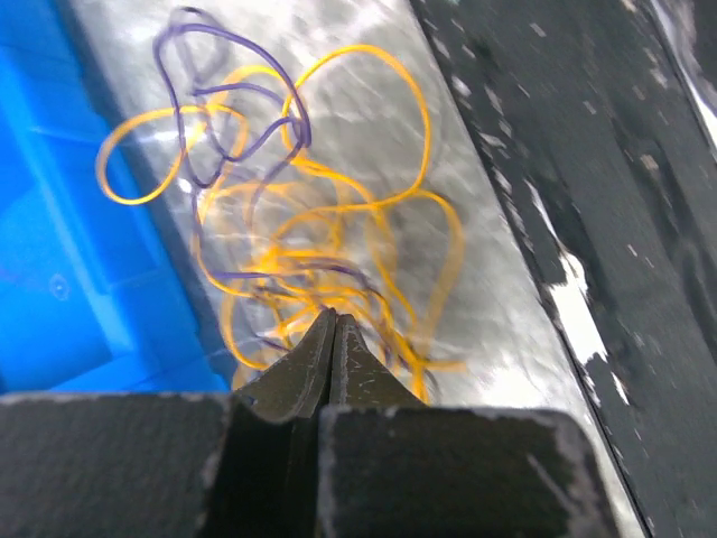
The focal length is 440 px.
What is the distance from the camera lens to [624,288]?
0.493ft

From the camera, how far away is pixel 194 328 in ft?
0.68

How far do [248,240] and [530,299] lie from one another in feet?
0.42

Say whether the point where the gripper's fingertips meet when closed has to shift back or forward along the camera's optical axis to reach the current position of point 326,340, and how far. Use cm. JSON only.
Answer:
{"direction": "back", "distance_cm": 3.4}

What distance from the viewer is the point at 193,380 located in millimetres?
193

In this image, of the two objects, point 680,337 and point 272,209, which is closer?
point 680,337

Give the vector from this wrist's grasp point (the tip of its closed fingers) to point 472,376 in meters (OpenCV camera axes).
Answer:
(0.053, 0.025, 0.029)

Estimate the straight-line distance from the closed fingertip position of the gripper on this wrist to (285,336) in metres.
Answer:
0.07

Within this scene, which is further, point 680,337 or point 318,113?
point 318,113

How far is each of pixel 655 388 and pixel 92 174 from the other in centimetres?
24.1

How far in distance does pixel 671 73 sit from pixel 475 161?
64 mm

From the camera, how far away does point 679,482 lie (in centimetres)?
15.3

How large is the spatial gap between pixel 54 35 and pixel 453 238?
0.21m

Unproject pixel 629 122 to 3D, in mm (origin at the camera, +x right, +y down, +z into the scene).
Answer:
(89, -49, 141)

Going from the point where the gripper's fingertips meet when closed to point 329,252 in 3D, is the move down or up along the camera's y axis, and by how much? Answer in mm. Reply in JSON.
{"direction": "up", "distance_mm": 26}

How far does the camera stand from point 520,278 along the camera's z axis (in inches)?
6.48

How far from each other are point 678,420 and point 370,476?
0.546 feet

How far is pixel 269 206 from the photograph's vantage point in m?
0.20

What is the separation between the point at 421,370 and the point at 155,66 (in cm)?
19.6

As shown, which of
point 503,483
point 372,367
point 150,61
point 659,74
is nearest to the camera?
point 503,483

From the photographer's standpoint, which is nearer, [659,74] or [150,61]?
[659,74]

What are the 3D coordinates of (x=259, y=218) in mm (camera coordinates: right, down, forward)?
(-46, -25, 207)

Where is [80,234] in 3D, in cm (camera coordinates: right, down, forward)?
(-11.5, -1.5, 18.1)

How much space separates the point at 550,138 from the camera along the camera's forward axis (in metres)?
0.15

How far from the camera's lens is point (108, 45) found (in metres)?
0.23

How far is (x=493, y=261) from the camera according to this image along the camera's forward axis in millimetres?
167

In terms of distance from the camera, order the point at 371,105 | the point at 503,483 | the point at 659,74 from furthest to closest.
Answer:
the point at 371,105
the point at 659,74
the point at 503,483
